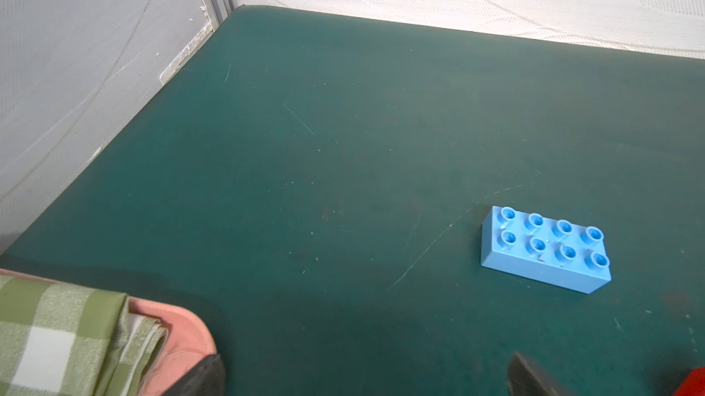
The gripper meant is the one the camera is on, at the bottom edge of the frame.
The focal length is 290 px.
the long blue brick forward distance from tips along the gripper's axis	7.5 cm.
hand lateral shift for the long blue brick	Right 10.5 cm.
